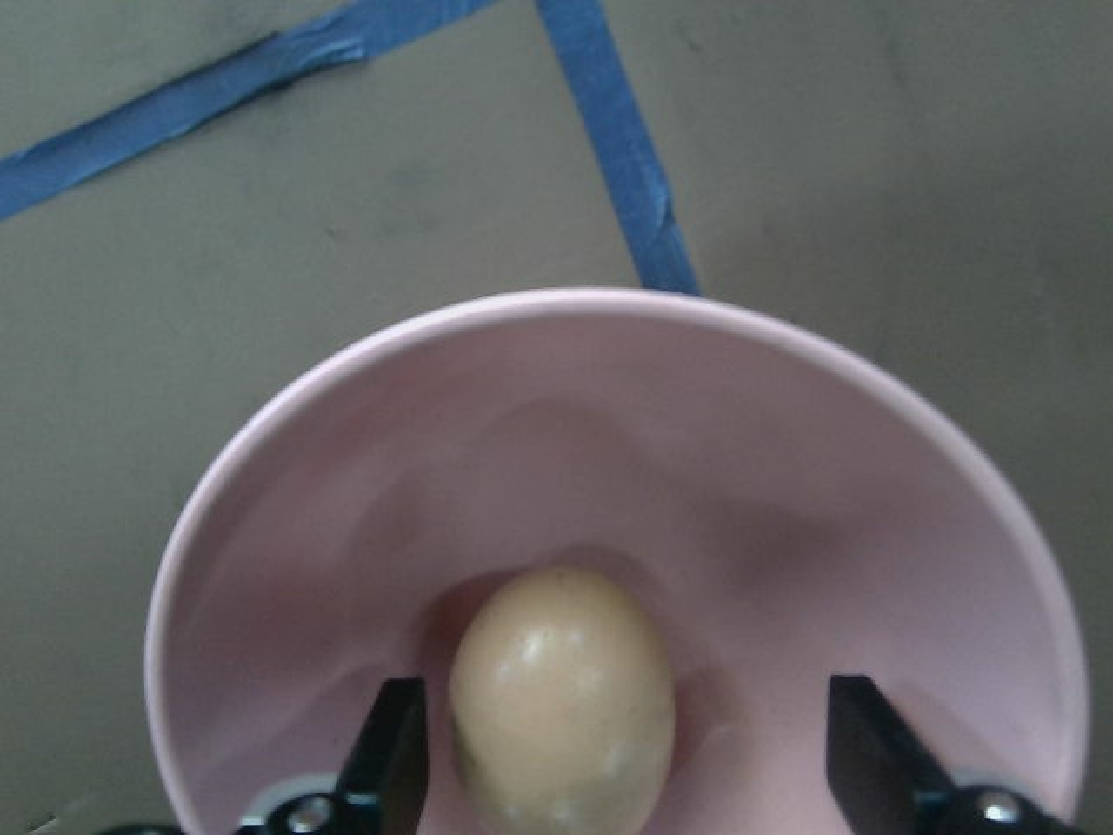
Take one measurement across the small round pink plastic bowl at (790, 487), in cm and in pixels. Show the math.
Actual size ≈ 12.0 cm
Edge pixels: (162, 561), (1054, 561)
Apparent size = 1054 − 162 = 892 px
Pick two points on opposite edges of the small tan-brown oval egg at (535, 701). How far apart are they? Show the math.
Actual size ≈ 4.0 cm
Edge pixels: (449, 701), (673, 701)
Apparent size = 673 − 449 = 224 px
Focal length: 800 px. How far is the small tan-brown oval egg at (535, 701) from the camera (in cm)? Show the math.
Distance = focal length × actual size ÷ apparent size = 800 × 4.0 ÷ 224 = 14.3 cm
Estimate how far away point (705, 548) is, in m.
0.160
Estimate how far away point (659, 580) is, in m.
0.163
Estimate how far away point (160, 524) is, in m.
0.177
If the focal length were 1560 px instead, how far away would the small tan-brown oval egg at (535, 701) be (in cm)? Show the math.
Distance = focal length × actual size ÷ apparent size = 1560 × 4.0 ÷ 224 = 27.9 cm
